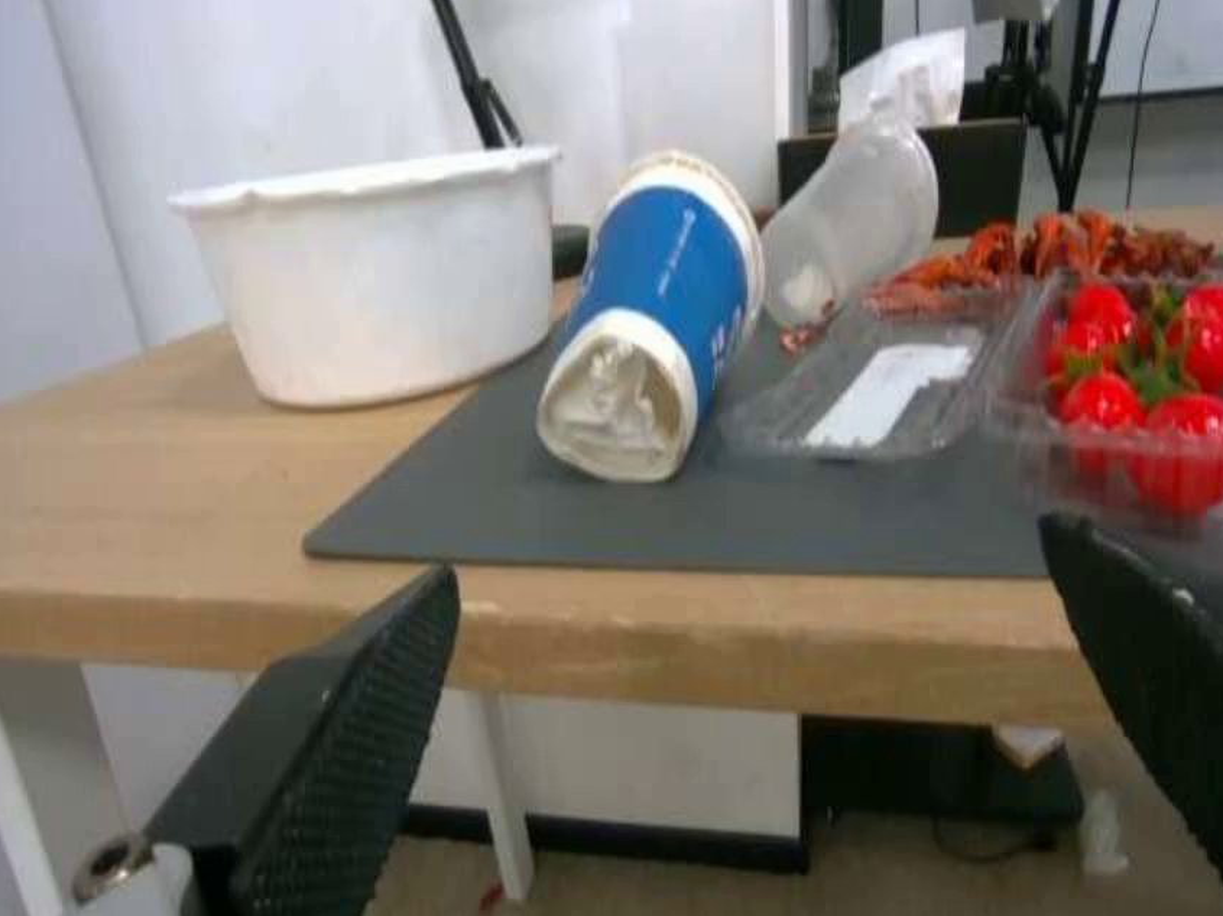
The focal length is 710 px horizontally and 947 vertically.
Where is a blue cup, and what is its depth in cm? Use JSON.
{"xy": [651, 334], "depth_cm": 26.7}
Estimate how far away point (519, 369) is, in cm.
43.6
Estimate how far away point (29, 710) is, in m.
0.41
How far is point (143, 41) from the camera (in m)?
0.89
